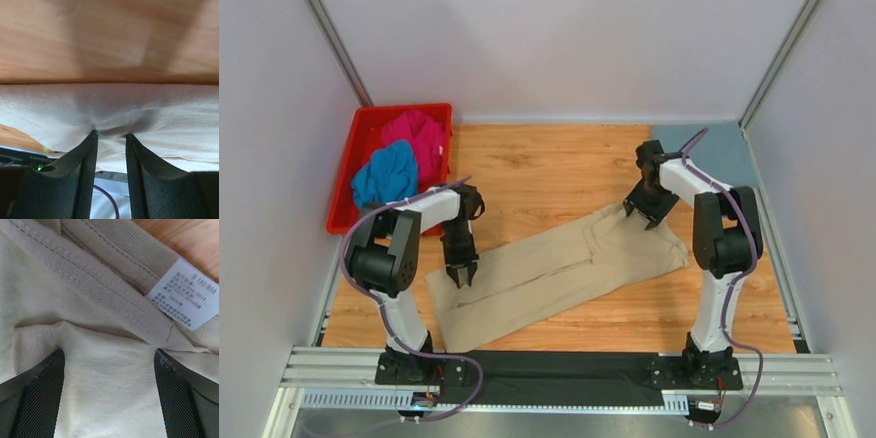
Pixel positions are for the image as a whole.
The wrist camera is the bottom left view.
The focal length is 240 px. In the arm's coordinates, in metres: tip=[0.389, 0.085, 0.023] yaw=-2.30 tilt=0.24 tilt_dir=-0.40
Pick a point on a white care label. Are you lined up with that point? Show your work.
White care label: at (191, 296)
Where the gripper would land: (109, 357)
Offset right in the image ≈ 0.041 m
Offset up in the image ≈ 0.046 m
Image right, in the arm's axes = (cos(yaw), sin(yaw)) = (cos(-2.30), sin(-2.30)) = (-0.666, -0.746)
Image up, in the arm's axes = (-sin(yaw), cos(yaw)) = (0.746, -0.666)
Move = offset right · image right + offset up · image up = 0.041 · (-0.666, -0.746) + 0.046 · (0.746, -0.666) = (0.007, -0.061) m
Target = tip + move = (0.389, 0.085) + (0.007, -0.061) = (0.396, 0.024) m
Length of the move = √(0.007² + (-0.061)²) = 0.061 m
Lined up (within 0.02 m)? 0.061 ≥ 0.02, so no
